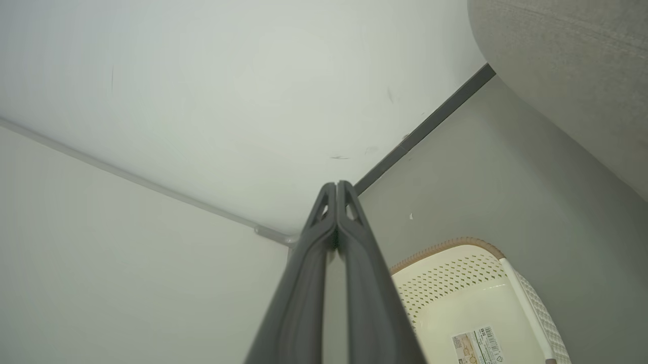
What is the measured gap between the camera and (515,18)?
10.23 inches

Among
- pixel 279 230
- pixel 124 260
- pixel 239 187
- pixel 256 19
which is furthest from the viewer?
pixel 279 230

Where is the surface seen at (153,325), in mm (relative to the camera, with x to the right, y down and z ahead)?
(-467, 400, 661)

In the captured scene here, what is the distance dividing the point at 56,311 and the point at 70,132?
520 millimetres

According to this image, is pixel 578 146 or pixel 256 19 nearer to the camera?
pixel 578 146

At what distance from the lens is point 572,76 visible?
0.688 ft

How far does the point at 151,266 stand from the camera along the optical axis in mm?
743

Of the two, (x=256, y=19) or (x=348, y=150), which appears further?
(x=348, y=150)

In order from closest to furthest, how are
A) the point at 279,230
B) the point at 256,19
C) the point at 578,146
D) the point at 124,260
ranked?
the point at 578,146, the point at 256,19, the point at 124,260, the point at 279,230

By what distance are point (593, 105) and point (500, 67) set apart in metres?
0.216

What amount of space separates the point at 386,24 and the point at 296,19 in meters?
0.205

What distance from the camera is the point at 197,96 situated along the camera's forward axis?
2.242 ft

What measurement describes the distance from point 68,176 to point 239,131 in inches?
21.22

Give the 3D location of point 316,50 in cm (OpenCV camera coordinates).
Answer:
(-1.9, -31.8, 60.9)

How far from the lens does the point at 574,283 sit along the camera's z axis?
35.9cm

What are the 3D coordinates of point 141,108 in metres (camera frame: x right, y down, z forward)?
(-0.522, -0.206, 0.698)

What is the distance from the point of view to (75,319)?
0.571 metres

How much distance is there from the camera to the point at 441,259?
415 millimetres

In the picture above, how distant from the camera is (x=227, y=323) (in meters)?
0.775

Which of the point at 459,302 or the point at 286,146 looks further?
the point at 286,146

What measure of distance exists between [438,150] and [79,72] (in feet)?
3.251

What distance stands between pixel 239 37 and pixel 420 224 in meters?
0.647

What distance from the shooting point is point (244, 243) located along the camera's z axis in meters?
0.976
